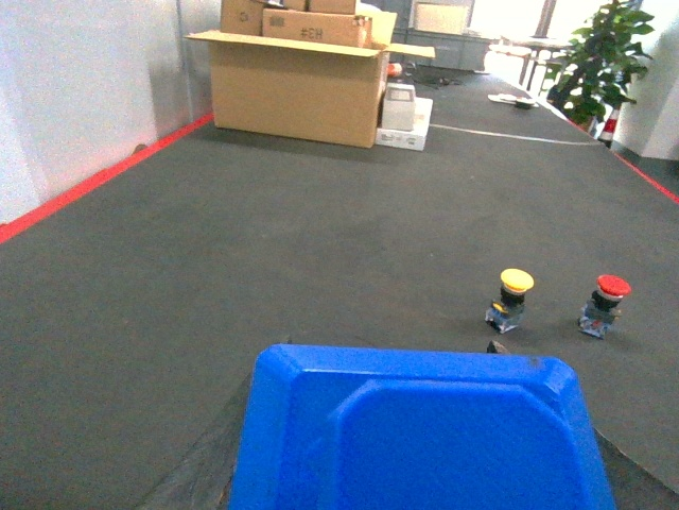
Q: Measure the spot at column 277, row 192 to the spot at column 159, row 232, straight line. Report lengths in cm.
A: 26.0 cm
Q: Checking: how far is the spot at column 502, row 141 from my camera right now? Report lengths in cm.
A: 138.6 cm
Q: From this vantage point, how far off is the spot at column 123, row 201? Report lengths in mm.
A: 797 mm
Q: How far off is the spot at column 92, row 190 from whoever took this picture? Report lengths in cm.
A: 82.6 cm
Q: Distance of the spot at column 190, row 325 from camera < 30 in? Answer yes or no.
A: Yes
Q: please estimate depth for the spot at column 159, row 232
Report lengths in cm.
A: 71.0 cm
